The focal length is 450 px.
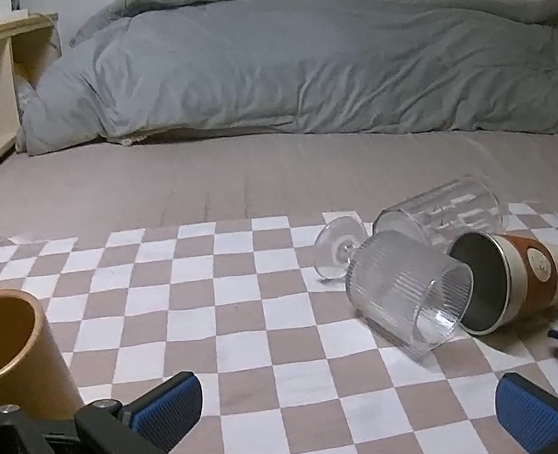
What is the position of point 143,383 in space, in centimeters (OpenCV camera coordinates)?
(-9.9, 10.8, 29.3)

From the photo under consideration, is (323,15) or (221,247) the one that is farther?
(323,15)

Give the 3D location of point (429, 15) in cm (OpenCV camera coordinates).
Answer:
(41.8, -63.7, 115.8)

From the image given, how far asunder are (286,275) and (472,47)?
1042 mm

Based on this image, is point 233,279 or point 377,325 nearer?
point 377,325

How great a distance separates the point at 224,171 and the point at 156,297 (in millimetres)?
475

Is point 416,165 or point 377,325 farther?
point 416,165

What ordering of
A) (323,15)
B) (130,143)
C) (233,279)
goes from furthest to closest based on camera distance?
(323,15)
(130,143)
(233,279)

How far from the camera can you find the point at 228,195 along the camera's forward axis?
0.741 m

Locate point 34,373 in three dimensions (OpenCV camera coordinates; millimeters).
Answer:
(-110, 60, 167)

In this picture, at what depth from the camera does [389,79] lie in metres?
1.027

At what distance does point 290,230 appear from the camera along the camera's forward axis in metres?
0.471

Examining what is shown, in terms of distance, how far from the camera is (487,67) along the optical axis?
1.075 meters

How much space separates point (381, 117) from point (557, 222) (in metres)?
0.600

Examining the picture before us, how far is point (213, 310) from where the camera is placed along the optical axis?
36.2 cm

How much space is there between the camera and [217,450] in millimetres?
245

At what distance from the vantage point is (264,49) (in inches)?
39.33

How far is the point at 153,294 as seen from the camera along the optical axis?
0.381 metres

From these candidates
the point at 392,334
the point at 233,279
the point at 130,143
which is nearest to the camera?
the point at 392,334

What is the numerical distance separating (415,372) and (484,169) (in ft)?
2.197

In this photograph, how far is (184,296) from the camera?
38.0 centimetres

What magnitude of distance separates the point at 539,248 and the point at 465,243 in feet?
0.210

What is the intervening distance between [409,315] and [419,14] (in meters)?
1.155
